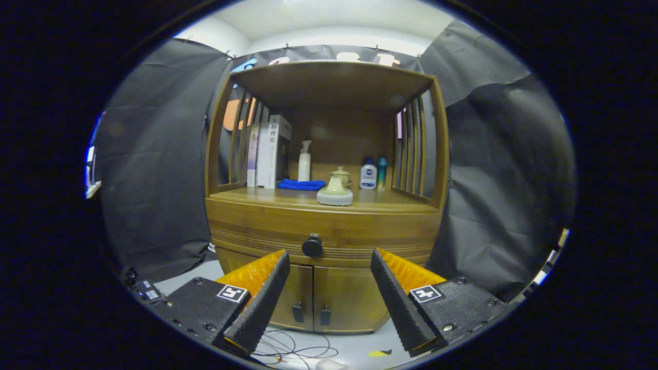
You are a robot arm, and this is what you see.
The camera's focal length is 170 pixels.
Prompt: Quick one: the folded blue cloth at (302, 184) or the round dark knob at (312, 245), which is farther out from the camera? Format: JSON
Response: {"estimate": "folded blue cloth"}

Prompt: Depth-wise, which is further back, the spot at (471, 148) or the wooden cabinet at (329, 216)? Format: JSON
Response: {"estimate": "spot at (471, 148)"}

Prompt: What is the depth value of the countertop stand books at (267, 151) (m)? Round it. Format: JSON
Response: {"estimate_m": 0.48}

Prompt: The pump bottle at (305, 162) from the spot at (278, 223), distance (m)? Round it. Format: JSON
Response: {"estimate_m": 0.36}

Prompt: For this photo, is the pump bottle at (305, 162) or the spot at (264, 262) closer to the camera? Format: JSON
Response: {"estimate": "spot at (264, 262)"}

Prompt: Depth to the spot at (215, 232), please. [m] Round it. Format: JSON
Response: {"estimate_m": 0.31}

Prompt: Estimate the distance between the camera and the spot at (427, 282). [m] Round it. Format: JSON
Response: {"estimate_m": 0.08}

